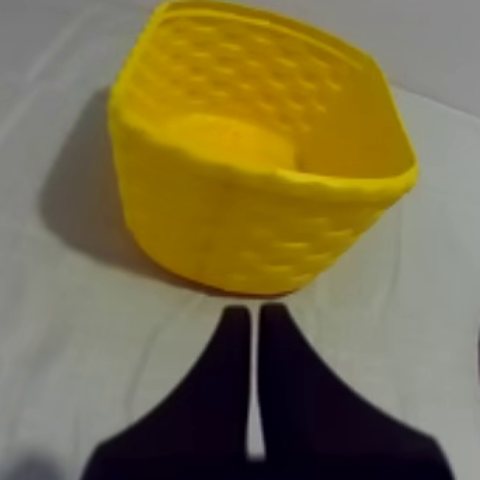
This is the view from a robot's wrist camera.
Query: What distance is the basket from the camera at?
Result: 18.6 in
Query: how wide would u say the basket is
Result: 6.9 in
